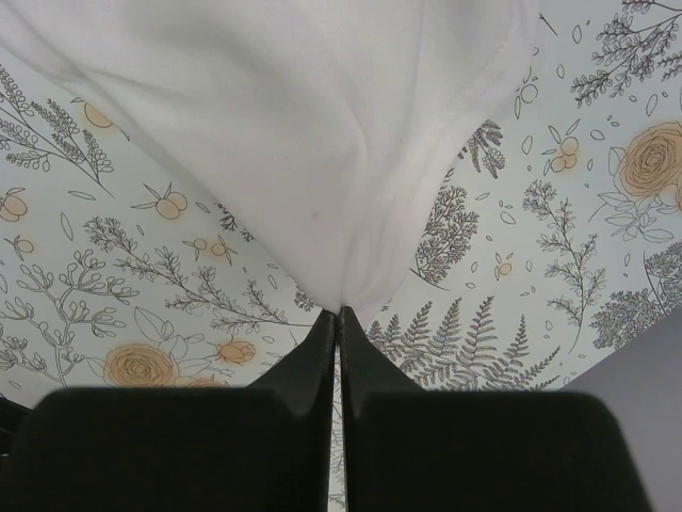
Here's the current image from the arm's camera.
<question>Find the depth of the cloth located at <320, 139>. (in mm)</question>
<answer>approx. 183 mm</answer>
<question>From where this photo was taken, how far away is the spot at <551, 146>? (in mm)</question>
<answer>approx. 204 mm</answer>
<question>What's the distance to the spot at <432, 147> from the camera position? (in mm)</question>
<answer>approx. 196 mm</answer>
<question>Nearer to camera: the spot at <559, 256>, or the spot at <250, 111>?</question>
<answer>the spot at <250, 111></answer>
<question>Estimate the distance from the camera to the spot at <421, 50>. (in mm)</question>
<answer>approx. 174 mm</answer>
